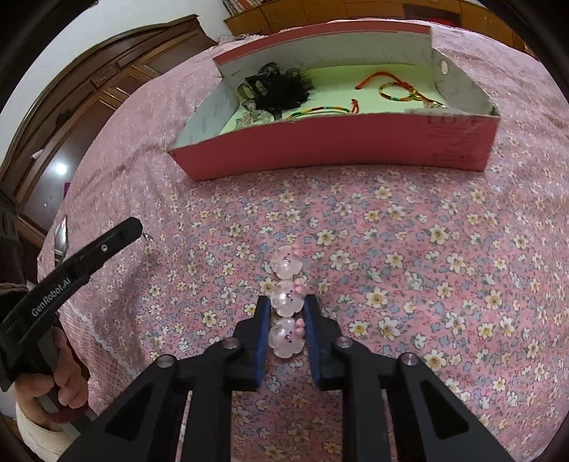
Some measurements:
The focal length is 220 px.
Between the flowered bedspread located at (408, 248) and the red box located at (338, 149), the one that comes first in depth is the flowered bedspread.
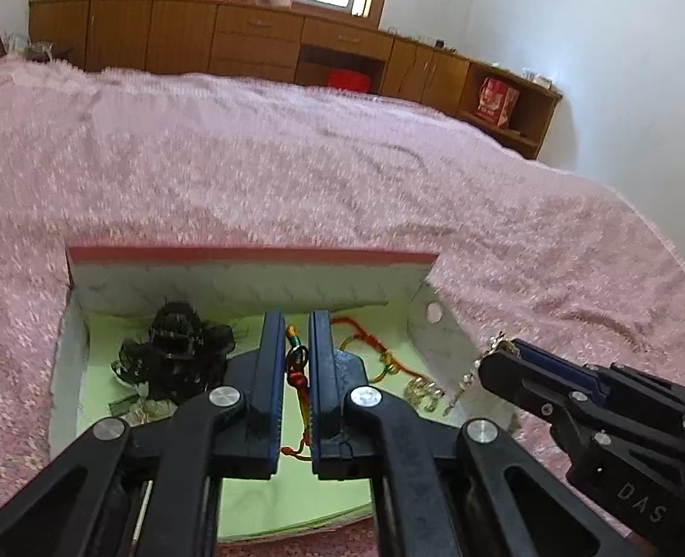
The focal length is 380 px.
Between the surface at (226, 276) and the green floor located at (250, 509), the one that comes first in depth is the green floor located at (250, 509).
